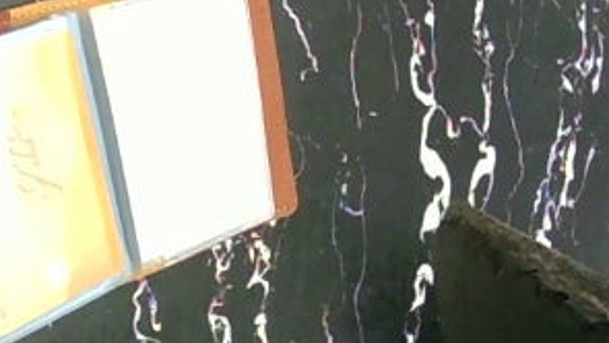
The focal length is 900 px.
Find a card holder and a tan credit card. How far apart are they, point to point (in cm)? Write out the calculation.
Card holder: pixel (166, 50), depth ≈ 30.7 cm
Tan credit card: pixel (9, 106), depth ≈ 27.6 cm
Difference in the image plane ≈ 5.2 cm
Depth difference = 30.7 − 27.6 = 3.1 cm
Straight-line distance = √(difference in the image plane² + depth difference²) = √(5.2² + 3.1²) = 6.1 cm
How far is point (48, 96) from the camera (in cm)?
28.4
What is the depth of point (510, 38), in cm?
46.6
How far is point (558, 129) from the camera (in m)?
0.506
